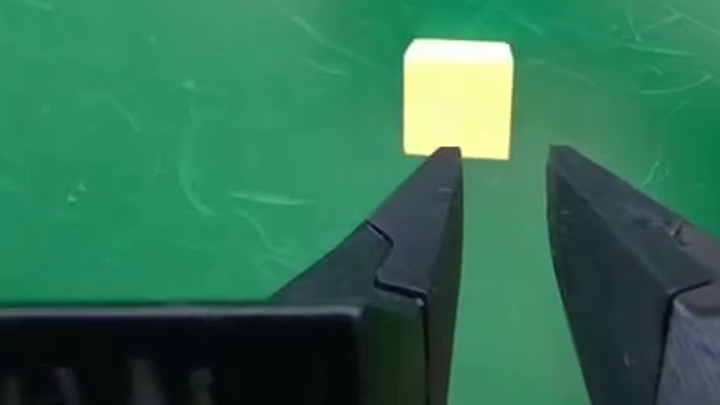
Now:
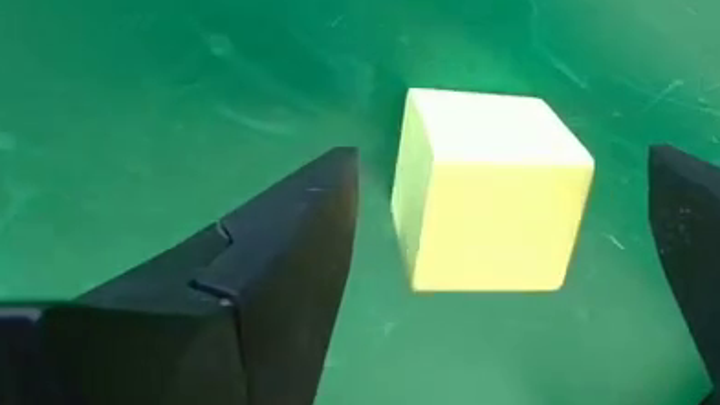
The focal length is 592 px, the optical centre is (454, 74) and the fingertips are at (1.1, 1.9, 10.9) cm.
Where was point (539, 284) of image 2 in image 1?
[493, 154]
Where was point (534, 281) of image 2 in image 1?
[489, 152]
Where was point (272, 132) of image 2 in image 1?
[335, 73]
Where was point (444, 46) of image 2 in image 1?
[435, 10]
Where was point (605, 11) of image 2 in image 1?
out of view
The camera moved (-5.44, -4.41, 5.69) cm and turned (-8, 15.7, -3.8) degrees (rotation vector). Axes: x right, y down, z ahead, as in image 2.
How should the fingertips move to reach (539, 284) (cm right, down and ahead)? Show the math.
In image 1: (493, 154)
Lens distortion: small
Corrected for the turn = (493, 154) rotated by (8, -15.7, 3.8) degrees = (326, 68)
Disparity in y = 68 - 284 = -216 px
Pixels from centre = 68 - 74 = -6 px
Depth = (focal length * move down - pixels from centre * move ahead) / disparity = (592 * (-4.41) - (-6) * 5.69) / (-216) = (-2610.72 - (-34.14)) / (-216) = -2576.58 / (-216) = 11.9 cm
Right of the camera = (x - centre x) * depth / focal length = (539 - 454) * 11.9 / 592 = 1.7 cm
Down from the camera = (y - centre y) * depth / focal length = (284 - 74) * 11.9 / 592 = 4.2 cm
From the fingertips = (right, down, depth) - fingertips = (1.7, 4.2, 11.9) - (1.1, 1.9, 10.9) = (0.6, 2.3, 1.0) cm
Would closing now pinch that exact spot? no
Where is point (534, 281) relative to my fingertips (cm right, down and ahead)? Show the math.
In image 1: (489, 152)
Lens distortion: small
Corrected for the turn = (489, 152) rotated by (8, -15.7, 3.8) degrees = (322, 66)
Disparity in y = 66 - 281 = -215 px
Pixels from centre = 66 - 74 = -8 px
Depth = (focal length * move down - pixels from centre * move ahead) / disparity = (592 * (-4.41) - (-8) * 5.69) / (-215) = (-2610.72 - (-45.52)) / (-215) = -2565.2 / (-215) = 11.9 cm
Right of the camera = (x - centre x) * depth / focal length = (534 - 454) * 11.9 / 592 = 1.6 cm
Down from the camera = (y - centre y) * depth / focal length = (281 - 74) * 11.9 / 592 = 4.2 cm
From the fingertips = (right, down, depth) - fingertips = (1.6, 4.2, 11.9) - (1.1, 1.9, 10.9) = (0.5, 2.3, 1.0) cm
Would closing now pinch that exact spot? no
